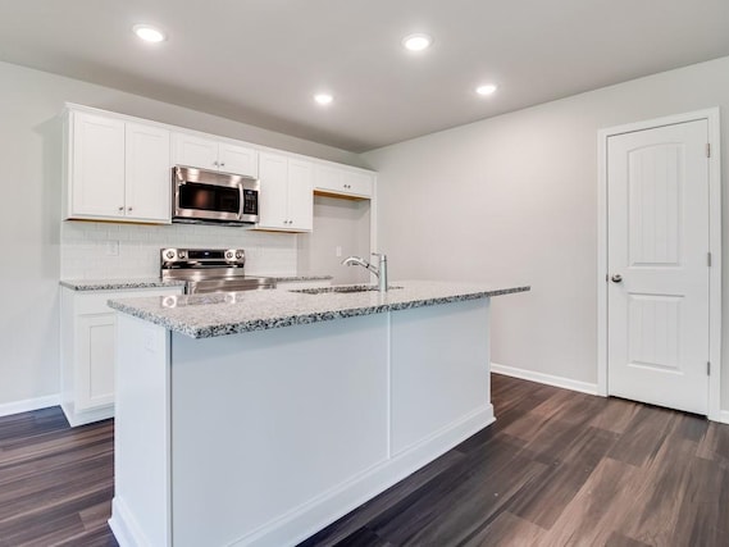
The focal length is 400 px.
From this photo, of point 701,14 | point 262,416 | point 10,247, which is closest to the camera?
point 262,416

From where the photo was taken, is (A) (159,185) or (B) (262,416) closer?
(B) (262,416)

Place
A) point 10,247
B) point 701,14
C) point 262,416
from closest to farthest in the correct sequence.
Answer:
point 262,416 < point 701,14 < point 10,247

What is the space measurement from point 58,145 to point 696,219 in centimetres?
455

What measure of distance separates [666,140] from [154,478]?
12.1 ft

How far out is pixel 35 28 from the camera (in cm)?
228

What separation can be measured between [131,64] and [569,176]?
3.43 metres

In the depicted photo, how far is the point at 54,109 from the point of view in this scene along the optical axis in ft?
9.44

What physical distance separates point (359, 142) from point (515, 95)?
1871 mm

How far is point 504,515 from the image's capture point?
5.75 ft

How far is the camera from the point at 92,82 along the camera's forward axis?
3017mm

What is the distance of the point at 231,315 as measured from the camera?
127cm

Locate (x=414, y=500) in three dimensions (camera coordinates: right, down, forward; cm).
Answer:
(22, 103, 185)

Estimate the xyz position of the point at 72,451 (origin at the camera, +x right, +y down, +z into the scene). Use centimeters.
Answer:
(-165, 101, 222)

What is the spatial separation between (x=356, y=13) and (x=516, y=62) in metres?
1.21

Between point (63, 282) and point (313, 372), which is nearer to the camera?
point (313, 372)

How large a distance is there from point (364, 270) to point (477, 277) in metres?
1.56

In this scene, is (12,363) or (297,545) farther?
(12,363)

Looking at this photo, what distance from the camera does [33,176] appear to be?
2.79 meters

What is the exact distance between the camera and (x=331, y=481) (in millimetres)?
1714

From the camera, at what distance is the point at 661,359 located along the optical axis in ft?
9.97

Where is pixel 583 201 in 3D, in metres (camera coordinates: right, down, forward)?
(1.76, -0.58, 3.34)

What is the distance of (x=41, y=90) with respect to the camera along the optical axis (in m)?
2.82
